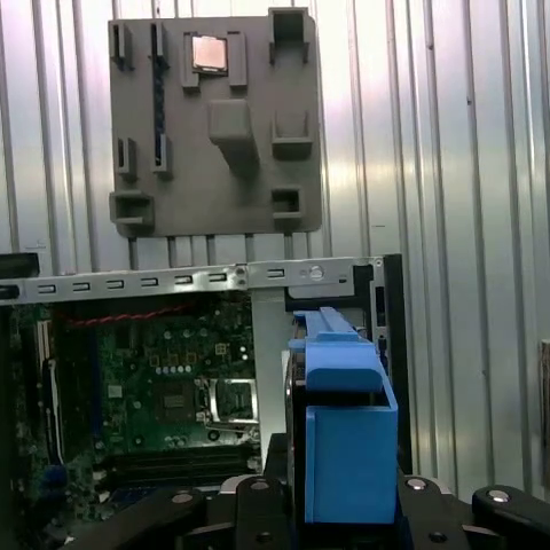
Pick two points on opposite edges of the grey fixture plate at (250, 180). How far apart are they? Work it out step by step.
Physical span ≈ 20.7 cm
Edges: (113, 125), (318, 119)
Span in pixels = √((318 - 113)² + (125 - 119)²) = 205 px
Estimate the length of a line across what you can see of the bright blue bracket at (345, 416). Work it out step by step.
Physical span ≈ 2.1 cm
Edges: (306, 420), (397, 412)
Span in pixels = √((397 - 306)² + (420 - 412)²) = 91 px
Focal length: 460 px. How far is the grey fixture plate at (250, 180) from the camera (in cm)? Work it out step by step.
Depth = focal length × physical span / span in pixels = 460 × 20.7 / 205 = 46.4 cm
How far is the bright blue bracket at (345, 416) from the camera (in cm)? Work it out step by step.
Depth = focal length × physical span / span in pixels = 460 × 2.1 / 91 = 10.6 cm
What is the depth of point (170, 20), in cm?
45.6
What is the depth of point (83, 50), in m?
0.46
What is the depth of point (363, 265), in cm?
30.2
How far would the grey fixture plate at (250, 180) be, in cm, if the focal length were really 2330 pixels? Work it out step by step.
Depth = focal length × physical span / span in pixels = 2330 × 20.7 / 205 = 235.3 cm
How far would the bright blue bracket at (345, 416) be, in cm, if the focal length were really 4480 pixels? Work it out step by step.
Depth = focal length × physical span / span in pixels = 4480 × 2.1 / 91 = 103.4 cm
